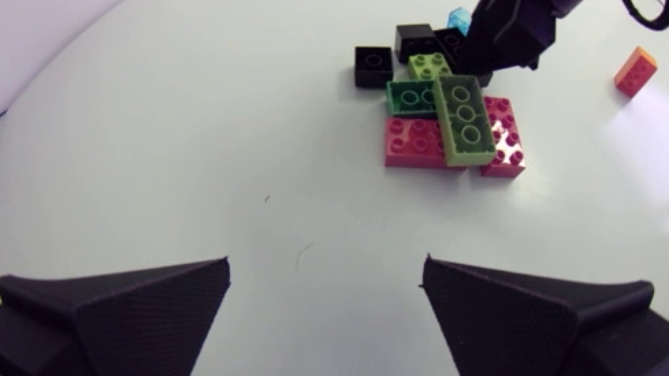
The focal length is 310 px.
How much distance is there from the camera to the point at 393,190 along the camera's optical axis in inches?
8.68

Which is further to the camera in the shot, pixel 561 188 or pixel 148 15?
pixel 148 15

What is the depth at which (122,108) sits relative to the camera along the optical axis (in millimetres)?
281

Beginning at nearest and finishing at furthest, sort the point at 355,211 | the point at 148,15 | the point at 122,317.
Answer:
the point at 122,317, the point at 355,211, the point at 148,15

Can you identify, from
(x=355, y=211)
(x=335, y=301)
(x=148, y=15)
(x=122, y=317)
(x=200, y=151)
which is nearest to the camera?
(x=122, y=317)

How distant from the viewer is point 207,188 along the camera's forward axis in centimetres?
23.4

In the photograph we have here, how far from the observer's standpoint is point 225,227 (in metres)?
0.22

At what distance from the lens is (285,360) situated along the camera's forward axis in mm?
184

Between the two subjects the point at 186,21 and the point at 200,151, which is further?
the point at 186,21

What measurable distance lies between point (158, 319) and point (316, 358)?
0.487 ft

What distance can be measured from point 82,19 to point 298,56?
48.2cm

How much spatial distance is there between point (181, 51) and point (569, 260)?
1.424ft

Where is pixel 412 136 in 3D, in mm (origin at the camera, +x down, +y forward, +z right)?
(-37, 215, 56)

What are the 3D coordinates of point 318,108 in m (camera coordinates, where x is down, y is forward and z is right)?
(-0.066, 0.252, -0.013)

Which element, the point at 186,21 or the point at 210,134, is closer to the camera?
the point at 210,134

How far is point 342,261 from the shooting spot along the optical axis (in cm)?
20.6

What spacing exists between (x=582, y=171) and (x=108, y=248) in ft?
1.40

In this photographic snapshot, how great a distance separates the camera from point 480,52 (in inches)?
6.59

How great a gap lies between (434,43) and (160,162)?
26.4 cm

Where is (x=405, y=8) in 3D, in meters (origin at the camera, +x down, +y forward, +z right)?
(-0.195, 0.293, 0.079)

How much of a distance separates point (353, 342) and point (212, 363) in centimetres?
10.2

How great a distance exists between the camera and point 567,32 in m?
0.27

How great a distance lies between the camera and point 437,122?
216mm
